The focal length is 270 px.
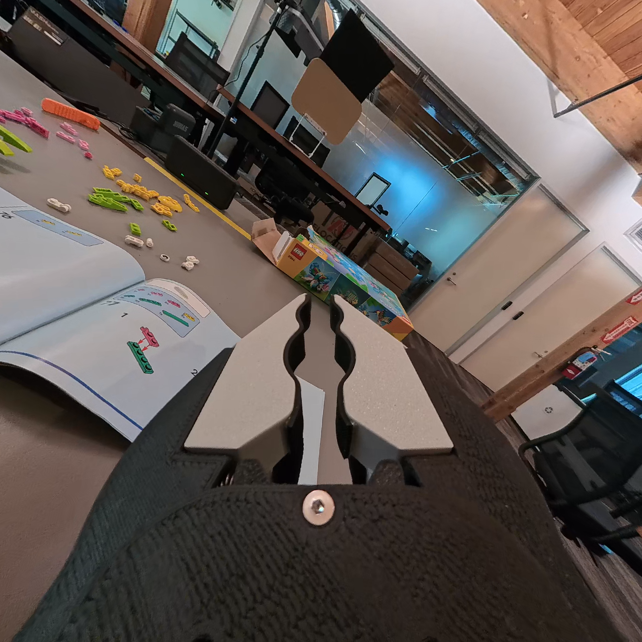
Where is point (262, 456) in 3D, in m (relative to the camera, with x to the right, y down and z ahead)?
(-0.015, 0.034, 0.068)

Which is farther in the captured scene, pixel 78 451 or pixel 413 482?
pixel 78 451

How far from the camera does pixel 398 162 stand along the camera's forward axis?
3.470m

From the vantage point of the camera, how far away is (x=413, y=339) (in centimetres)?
375.5

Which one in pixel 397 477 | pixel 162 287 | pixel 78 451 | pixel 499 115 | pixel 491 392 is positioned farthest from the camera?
pixel 491 392

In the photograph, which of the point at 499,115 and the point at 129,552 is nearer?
the point at 129,552

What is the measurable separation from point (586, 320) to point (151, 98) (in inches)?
225.67

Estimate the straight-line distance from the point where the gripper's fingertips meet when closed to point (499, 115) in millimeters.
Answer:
4264

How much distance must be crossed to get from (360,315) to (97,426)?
0.456ft

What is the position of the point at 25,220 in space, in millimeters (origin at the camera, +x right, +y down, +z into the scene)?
(-211, -72, 192)

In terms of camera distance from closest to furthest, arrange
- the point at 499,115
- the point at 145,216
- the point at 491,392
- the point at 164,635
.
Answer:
the point at 164,635 < the point at 145,216 < the point at 499,115 < the point at 491,392

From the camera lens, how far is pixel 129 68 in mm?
1530

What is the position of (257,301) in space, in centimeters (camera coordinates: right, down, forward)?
(-7.8, -2.4, 32.9)

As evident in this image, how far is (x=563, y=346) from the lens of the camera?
2804 mm

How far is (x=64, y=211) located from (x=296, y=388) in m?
0.286

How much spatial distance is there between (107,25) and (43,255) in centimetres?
215.2

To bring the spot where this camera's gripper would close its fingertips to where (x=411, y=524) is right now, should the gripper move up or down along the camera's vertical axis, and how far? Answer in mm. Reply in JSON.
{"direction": "down", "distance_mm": 50}

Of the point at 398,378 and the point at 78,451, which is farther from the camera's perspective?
the point at 78,451

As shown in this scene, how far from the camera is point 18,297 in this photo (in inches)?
5.69

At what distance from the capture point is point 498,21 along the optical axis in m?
2.730

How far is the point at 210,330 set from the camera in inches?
8.76

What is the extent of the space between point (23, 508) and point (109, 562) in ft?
0.316

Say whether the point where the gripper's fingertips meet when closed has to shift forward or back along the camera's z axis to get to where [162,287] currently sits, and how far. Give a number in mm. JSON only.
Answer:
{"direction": "forward", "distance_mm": 62}

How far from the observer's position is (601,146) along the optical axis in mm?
3081

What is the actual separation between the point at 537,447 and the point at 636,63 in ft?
12.507

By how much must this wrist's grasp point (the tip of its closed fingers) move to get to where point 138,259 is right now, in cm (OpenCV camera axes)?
(-16.8, -4.3, 9.5)

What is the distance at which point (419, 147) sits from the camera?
3.432 m
